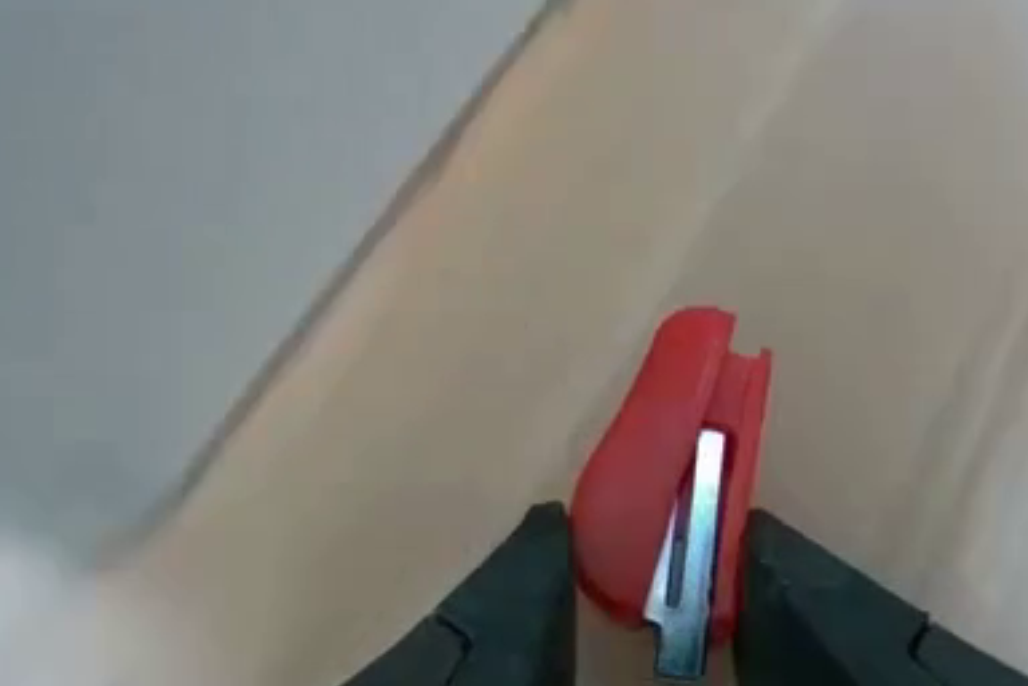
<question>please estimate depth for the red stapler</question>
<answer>About 4 inches</answer>
